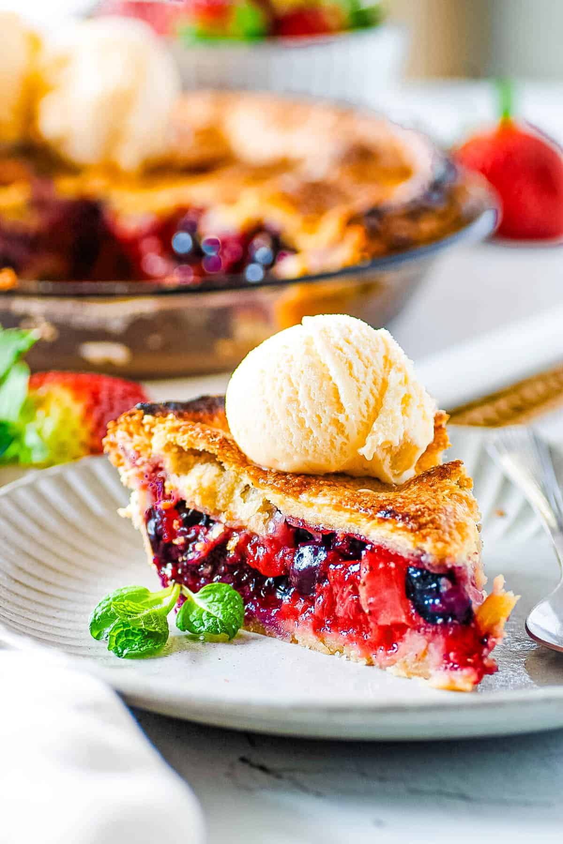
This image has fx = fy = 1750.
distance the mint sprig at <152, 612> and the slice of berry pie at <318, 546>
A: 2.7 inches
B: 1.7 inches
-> B: 1.7 inches
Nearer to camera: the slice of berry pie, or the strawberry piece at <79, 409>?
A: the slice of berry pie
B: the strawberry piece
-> A: the slice of berry pie
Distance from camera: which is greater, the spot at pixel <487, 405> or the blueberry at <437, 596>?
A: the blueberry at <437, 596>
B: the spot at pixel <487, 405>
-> B: the spot at pixel <487, 405>
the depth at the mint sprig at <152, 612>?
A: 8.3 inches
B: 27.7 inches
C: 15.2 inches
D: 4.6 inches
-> C: 15.2 inches
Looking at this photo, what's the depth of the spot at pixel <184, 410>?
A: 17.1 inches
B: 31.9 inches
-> A: 17.1 inches
